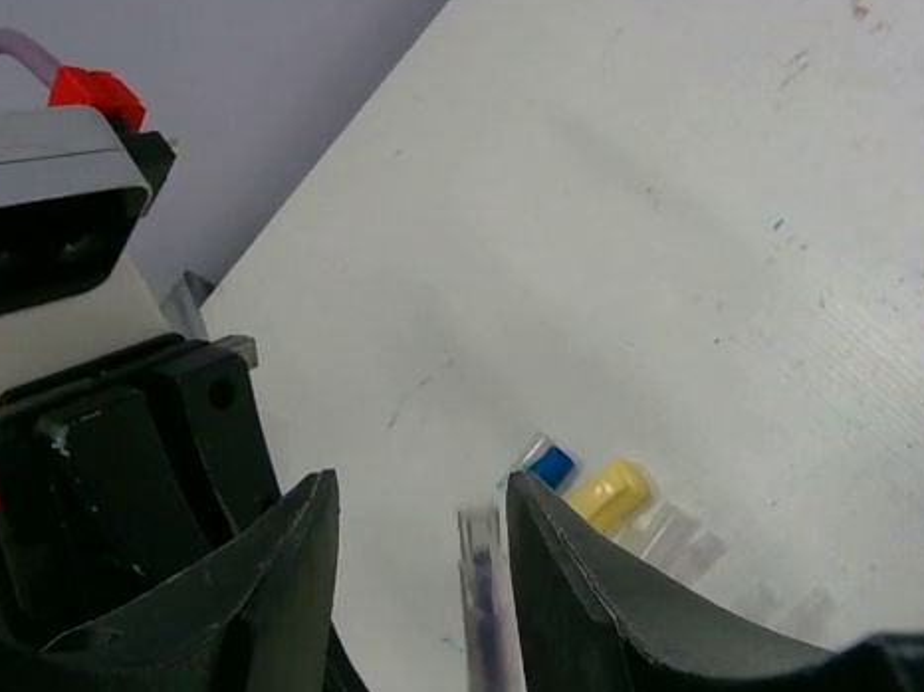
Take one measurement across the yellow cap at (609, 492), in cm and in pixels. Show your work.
Physical span: about 2.3 cm
Edges: (596, 476), (628, 514)
Span in the image = sqrt((628 - 596)^2 + (514 - 476)^2) = 50 px
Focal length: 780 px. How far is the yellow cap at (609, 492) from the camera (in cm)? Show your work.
Distance from the camera = focal length * physical span / span in the image = 780 * 2.3 / 50 = 35.9 cm
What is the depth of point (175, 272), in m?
0.729
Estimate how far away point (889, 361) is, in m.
0.322
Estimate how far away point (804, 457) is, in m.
0.331
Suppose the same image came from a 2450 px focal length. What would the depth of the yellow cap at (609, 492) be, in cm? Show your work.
Distance from the camera = focal length * physical span / span in the image = 2450 * 2.3 / 50 = 112.7 cm
